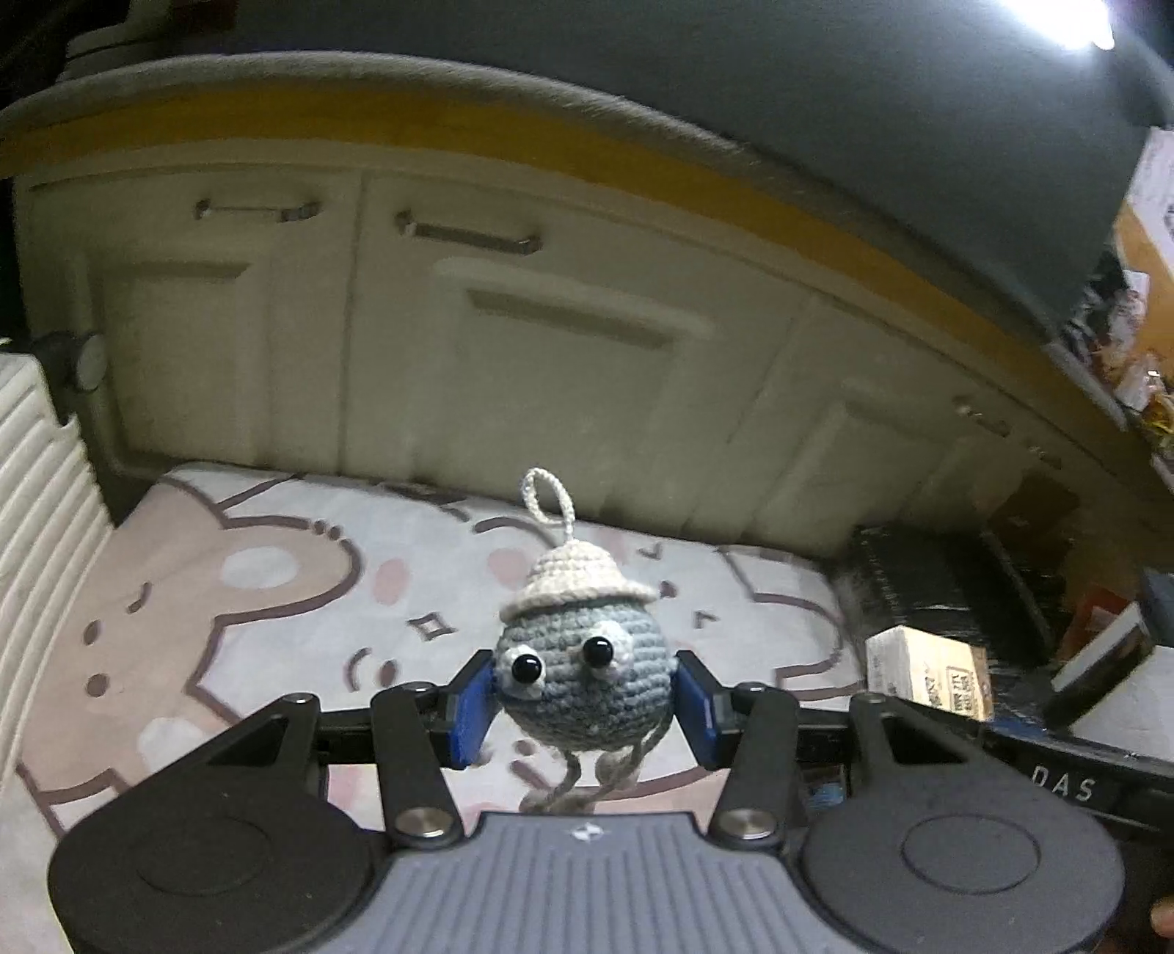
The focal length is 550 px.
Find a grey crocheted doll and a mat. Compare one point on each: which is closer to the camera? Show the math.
Grey crocheted doll: pixel (582, 678), depth ≈ 12.5 cm
Mat: pixel (243, 587), depth ≈ 37.7 cm
Compare the depths: 12.5 < 37.7
Answer: grey crocheted doll
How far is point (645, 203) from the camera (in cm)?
31.9
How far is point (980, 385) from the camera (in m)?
0.453
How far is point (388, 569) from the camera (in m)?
0.435
